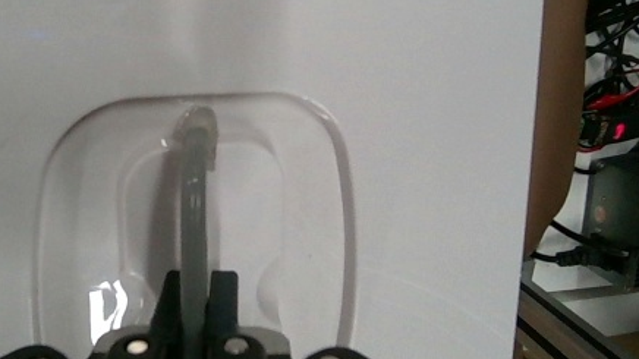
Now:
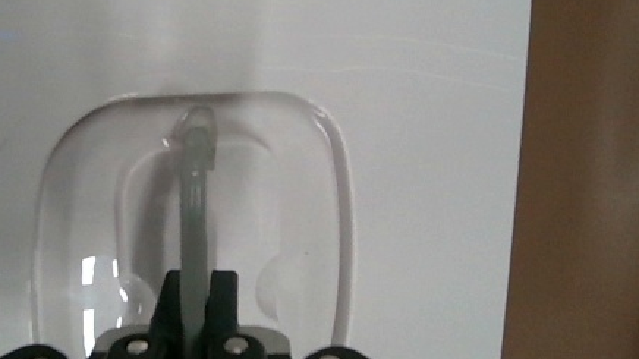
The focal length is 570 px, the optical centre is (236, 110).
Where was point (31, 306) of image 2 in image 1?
moved
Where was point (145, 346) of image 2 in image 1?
on the gripper
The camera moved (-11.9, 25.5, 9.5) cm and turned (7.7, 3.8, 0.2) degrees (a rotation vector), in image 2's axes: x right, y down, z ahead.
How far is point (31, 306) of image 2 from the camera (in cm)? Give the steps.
Match in image 1: it moved, so can't triangulate
Estimated depth ≈ 15.7 cm
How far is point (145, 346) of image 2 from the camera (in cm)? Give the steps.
Match in image 1: it moves with the camera, so can't triangulate
Estimated depth ≈ 11.8 cm
